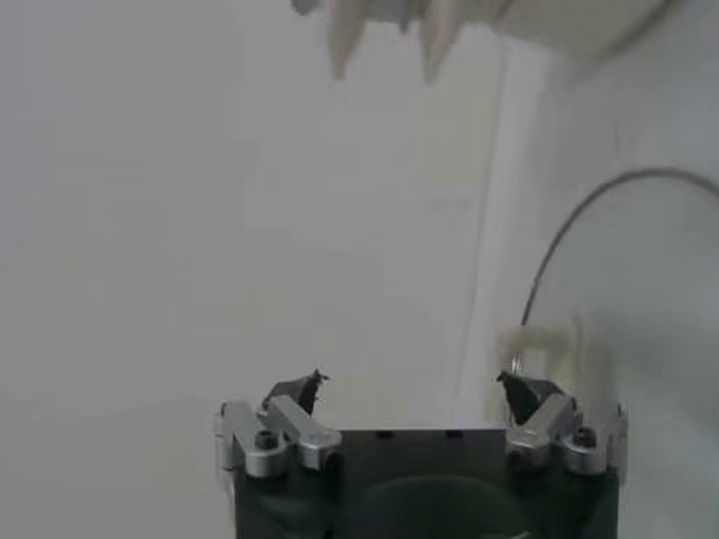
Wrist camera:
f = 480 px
[request] Give an estimate of the distance between the spot at (314, 347) and the spot at (337, 336). (in millimeters) Number only.
[reply] 32
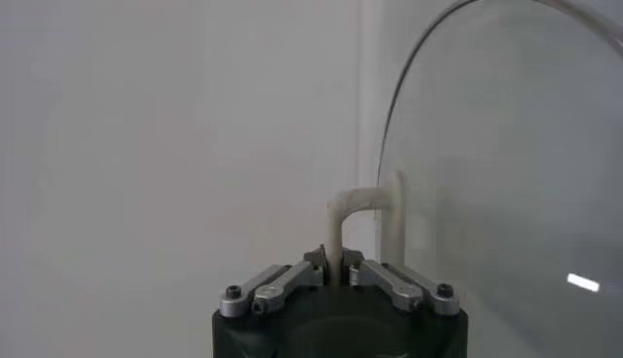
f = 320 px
[request] Give an estimate of the distance between the spot at (147, 257) and the spot at (263, 68). (in millimeters) Number only.
[reply] 351
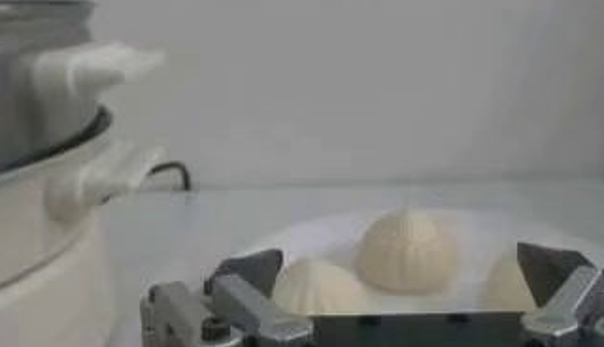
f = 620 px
[request] Give an estimate of the distance between the spot at (76, 200) and the spot at (361, 78). (in millimeters) Number only.
[reply] 399
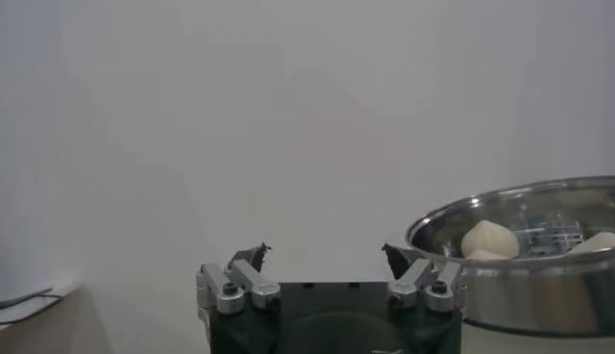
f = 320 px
[request] Give an estimate of the distance between the spot at (233, 72) and the spot at (102, 218). (in millimeters) Number only.
[reply] 403
